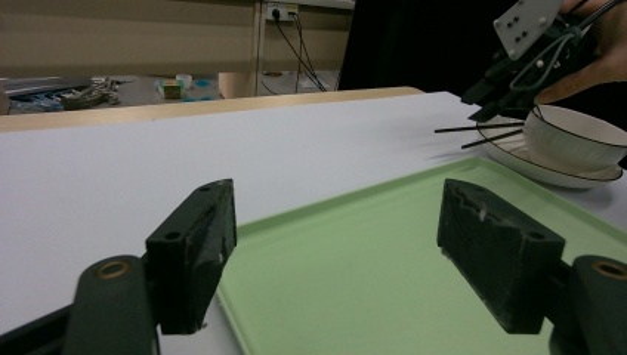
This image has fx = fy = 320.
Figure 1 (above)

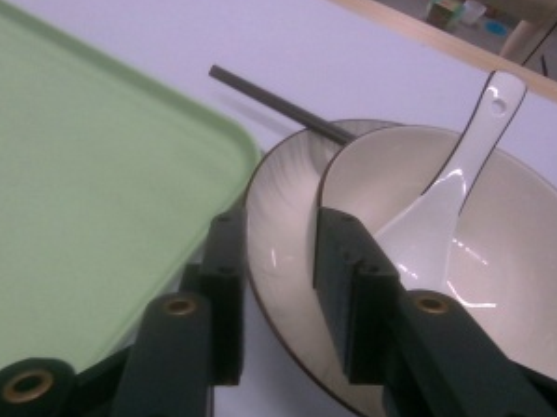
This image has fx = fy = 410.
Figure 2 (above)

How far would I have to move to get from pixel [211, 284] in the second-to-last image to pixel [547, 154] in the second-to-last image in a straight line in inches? It comes to 18.2 inches.
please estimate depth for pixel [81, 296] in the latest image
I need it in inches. 6.9 inches or so.
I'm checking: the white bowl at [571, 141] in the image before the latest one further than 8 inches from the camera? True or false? True
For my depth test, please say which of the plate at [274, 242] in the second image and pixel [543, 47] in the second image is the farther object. Pixel [543, 47] in the second image sits farther back.
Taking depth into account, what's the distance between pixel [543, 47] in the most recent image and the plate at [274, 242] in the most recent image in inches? Estimated: 62.3 inches.
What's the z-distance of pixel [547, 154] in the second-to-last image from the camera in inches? The depth is 16.0 inches.
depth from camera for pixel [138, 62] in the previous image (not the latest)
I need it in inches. Its depth is about 56.4 inches.
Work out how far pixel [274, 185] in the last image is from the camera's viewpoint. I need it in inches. It's roughly 8.5 inches from the lens.
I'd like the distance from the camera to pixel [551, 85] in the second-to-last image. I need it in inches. The camera is 13.6 inches from pixel [551, 85] in the second-to-last image.
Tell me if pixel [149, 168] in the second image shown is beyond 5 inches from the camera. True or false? True
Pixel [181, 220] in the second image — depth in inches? 8.3 inches.
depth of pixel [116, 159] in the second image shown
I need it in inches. Depth: 8.9 inches.
